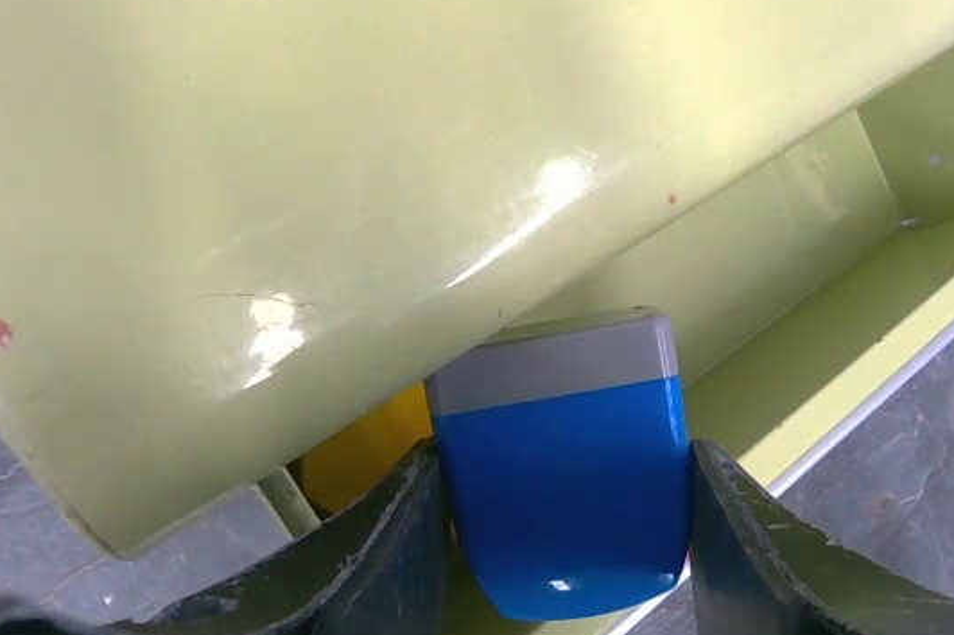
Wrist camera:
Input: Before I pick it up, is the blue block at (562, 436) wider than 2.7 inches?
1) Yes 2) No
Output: 2
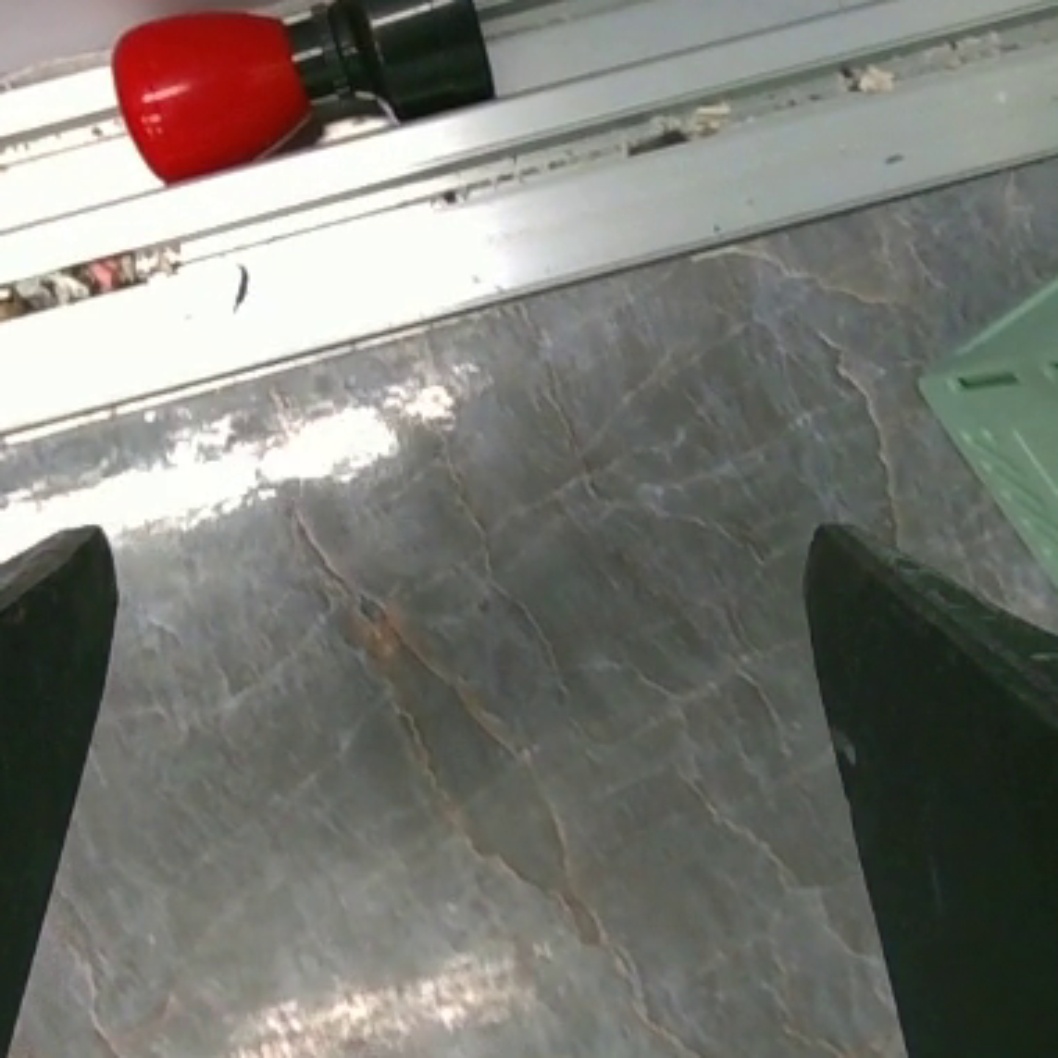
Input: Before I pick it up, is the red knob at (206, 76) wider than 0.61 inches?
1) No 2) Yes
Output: 2
